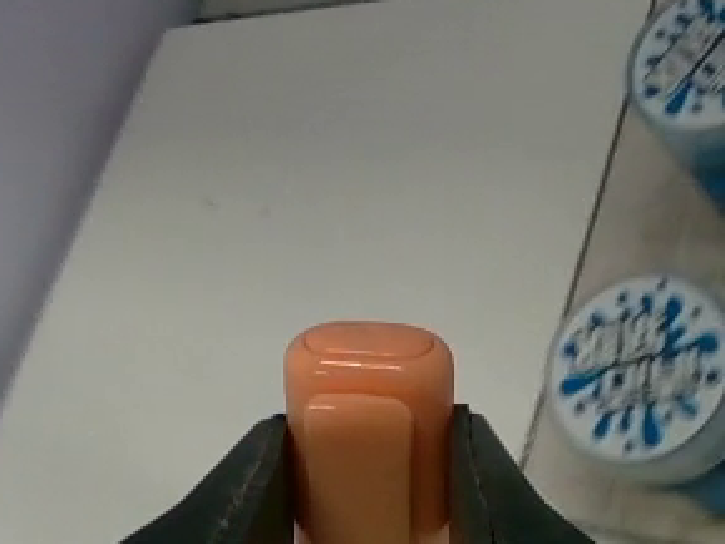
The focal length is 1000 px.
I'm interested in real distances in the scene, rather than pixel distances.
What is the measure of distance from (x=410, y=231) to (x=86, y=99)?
0.320 metres

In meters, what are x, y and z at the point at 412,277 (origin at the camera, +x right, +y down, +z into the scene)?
(0.023, 0.003, 0.457)

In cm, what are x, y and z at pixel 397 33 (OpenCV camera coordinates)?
(1.9, -12.8, 54.2)

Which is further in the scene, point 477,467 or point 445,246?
point 445,246

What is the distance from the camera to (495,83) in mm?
477

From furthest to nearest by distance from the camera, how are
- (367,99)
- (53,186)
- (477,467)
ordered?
(53,186), (367,99), (477,467)

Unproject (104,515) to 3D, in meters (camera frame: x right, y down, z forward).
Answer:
(-0.137, 0.129, 0.527)

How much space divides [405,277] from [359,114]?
0.115 m

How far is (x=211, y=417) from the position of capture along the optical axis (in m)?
0.505

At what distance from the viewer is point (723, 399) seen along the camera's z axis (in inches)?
10.36

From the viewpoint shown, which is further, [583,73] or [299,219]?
[299,219]

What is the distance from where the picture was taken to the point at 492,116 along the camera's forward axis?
18.45 inches

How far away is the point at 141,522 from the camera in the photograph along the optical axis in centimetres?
50.5

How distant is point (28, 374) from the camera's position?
63.7 centimetres

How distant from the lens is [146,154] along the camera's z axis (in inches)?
25.89

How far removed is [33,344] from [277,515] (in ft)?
1.866

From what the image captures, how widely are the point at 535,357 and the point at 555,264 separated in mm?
41

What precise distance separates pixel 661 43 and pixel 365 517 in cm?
24.0

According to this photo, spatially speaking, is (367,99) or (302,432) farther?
(367,99)

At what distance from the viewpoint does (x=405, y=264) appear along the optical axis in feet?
1.521

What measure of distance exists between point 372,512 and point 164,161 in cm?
52.6

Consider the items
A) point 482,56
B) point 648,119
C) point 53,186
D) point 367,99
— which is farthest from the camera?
point 53,186

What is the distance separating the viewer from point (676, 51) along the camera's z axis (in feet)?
1.063
